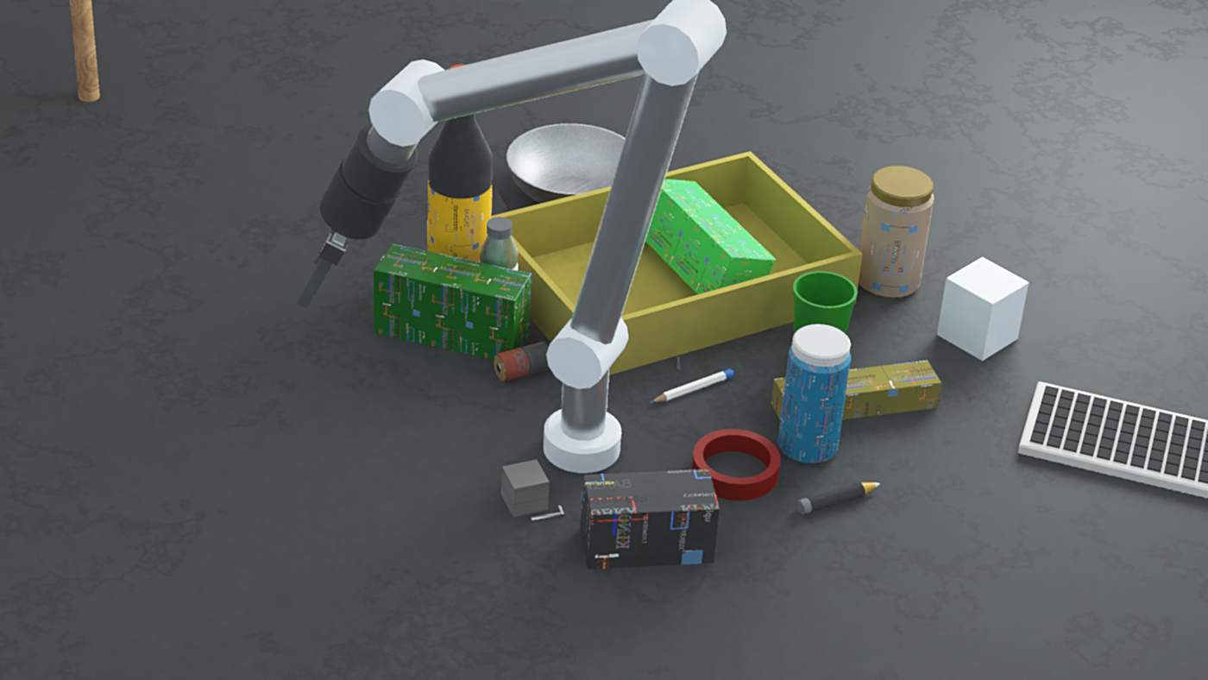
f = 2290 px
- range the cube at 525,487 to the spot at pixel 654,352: 0.32 m.
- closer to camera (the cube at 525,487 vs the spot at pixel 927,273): The cube at 525,487.
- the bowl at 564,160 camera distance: 3.04 m.
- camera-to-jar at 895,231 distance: 2.78 m.
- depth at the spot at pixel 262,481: 2.50 m.
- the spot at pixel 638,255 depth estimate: 2.38 m.
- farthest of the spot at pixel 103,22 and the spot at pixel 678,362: The spot at pixel 103,22.
